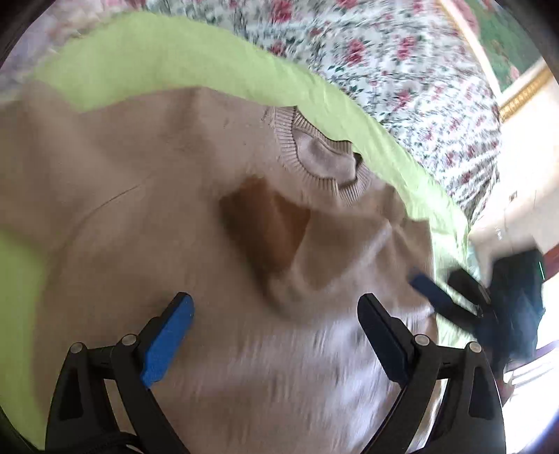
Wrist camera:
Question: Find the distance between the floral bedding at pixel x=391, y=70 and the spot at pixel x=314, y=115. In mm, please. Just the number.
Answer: 199

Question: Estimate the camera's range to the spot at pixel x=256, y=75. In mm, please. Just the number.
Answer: 237

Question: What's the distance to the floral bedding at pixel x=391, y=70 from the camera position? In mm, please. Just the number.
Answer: 267

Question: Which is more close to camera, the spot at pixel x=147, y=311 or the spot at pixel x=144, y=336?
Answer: spot at pixel x=144, y=336

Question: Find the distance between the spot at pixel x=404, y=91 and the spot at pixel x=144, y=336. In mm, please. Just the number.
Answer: 514

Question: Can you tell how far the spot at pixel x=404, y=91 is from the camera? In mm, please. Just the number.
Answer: 310

